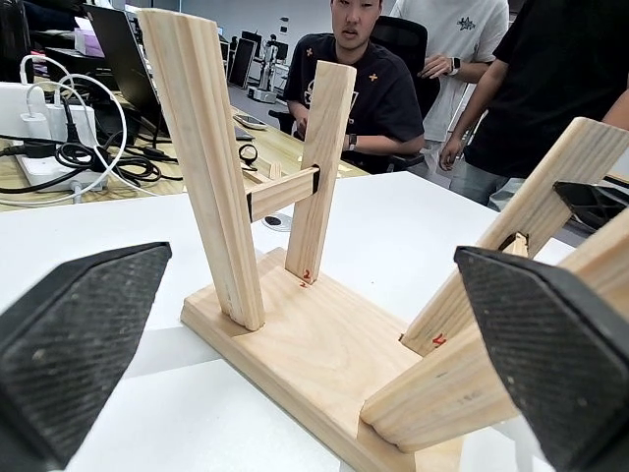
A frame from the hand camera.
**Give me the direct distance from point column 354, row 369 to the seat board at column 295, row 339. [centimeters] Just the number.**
5.3

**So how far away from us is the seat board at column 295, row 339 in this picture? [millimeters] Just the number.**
250

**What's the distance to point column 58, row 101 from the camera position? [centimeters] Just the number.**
43.3

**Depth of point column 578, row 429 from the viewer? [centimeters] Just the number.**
5.2

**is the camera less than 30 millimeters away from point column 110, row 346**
Nope

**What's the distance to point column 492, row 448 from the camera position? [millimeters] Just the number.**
236

